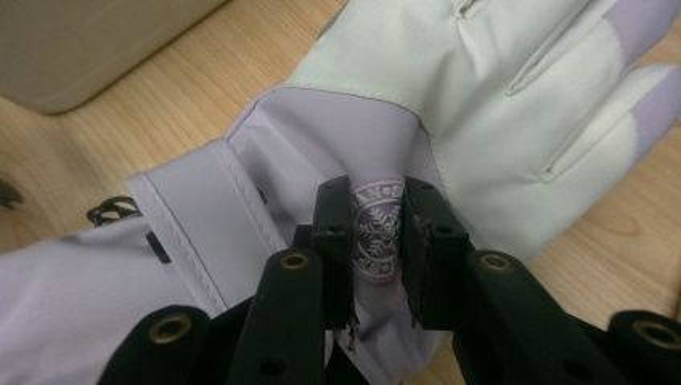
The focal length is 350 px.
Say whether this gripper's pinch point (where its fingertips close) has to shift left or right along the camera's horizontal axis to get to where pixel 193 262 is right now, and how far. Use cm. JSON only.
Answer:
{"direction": "left", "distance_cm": 4.4}

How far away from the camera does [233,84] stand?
0.199 m

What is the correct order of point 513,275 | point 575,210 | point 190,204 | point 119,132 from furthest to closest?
1. point 119,132
2. point 575,210
3. point 190,204
4. point 513,275

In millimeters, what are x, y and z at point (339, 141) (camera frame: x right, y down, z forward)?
(0, -14, 100)

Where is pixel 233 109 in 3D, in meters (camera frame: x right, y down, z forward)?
(-0.059, -0.046, 0.193)

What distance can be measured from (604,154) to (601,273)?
81mm

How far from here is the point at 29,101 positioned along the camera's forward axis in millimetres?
182

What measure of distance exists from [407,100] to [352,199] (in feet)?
0.106

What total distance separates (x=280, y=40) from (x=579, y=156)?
0.557 ft

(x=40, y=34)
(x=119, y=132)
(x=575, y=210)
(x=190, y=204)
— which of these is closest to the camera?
(x=190, y=204)

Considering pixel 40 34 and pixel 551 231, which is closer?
pixel 551 231

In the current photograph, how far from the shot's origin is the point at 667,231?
0.158 meters

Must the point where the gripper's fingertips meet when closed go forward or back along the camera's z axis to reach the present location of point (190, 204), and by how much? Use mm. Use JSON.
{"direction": "back", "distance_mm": 27}

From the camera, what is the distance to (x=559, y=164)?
10.2cm

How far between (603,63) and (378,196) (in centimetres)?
7.4

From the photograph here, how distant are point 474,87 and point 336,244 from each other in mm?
63

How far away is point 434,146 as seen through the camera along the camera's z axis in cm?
10.8

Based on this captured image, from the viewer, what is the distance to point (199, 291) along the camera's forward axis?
3.30 inches

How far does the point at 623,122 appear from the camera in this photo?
100 mm

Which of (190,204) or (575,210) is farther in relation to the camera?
(575,210)

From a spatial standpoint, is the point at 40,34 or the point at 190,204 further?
the point at 40,34

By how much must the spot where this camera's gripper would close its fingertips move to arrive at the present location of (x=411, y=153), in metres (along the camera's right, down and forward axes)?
(0.013, -0.018, -0.008)

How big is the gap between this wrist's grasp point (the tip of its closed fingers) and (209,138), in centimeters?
11.5

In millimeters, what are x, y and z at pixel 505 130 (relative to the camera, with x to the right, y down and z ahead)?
(49, -18, 102)

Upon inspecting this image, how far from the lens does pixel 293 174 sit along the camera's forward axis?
100 millimetres

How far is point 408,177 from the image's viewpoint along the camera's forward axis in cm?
10.2

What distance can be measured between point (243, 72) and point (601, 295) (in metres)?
0.211
